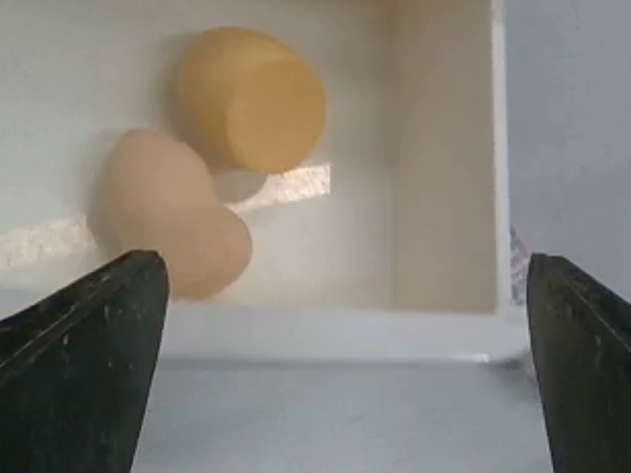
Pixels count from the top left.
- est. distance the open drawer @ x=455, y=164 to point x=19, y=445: 7in
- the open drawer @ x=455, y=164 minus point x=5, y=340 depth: 6in
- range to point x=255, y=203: 11in
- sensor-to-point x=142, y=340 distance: 6in
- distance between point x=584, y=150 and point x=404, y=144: 12in
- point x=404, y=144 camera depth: 12in
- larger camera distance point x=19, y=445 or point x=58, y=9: point x=58, y=9
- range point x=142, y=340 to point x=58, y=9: 6in
